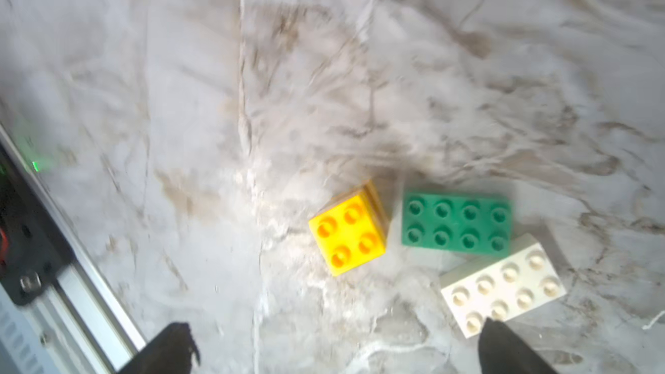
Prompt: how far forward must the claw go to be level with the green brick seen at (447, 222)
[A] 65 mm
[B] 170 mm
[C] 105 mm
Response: [C]

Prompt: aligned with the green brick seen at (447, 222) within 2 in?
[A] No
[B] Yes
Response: [A]

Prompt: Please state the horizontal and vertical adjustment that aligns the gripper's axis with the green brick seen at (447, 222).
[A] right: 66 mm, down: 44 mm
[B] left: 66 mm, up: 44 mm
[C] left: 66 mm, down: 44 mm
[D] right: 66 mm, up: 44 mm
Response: [A]

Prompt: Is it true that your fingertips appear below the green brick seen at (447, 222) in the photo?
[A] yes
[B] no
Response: [A]

